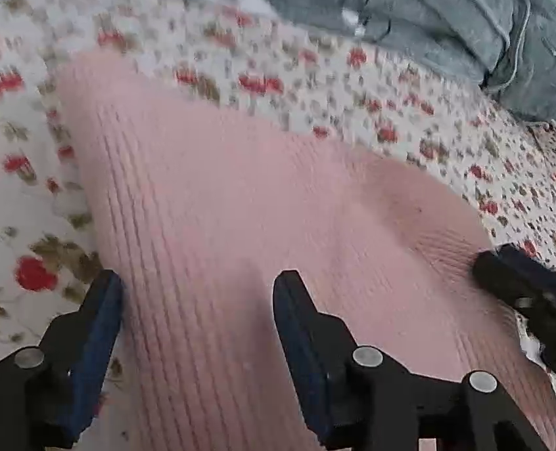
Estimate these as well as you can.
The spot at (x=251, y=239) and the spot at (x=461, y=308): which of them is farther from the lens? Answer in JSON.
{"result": "spot at (x=461, y=308)"}
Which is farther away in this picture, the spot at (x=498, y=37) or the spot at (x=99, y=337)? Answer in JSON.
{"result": "spot at (x=498, y=37)"}
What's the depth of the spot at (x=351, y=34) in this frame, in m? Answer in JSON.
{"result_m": 0.410}
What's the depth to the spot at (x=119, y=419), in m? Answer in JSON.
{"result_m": 0.138}
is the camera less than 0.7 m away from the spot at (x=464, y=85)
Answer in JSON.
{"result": true}
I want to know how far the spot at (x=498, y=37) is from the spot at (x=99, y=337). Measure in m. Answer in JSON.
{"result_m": 0.612}
